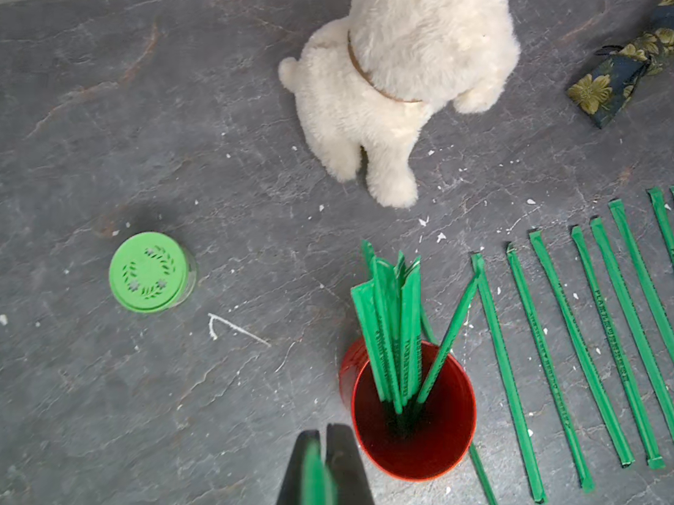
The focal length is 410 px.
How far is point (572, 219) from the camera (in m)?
0.457
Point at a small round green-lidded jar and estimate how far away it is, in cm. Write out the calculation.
Location: (151, 266)
Opposite edges: (121, 245), (179, 303)
Span in the image = √((179 − 121)² + (303 − 245)²) = 82 px
Real span ≈ 7.3 cm
Depth = focal length × real span ÷ span in the image = 410 × 7.3 ÷ 82 = 36.5 cm
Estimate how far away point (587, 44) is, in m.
0.498
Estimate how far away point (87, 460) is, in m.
0.385
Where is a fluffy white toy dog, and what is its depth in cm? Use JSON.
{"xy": [421, 49], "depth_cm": 27.4}
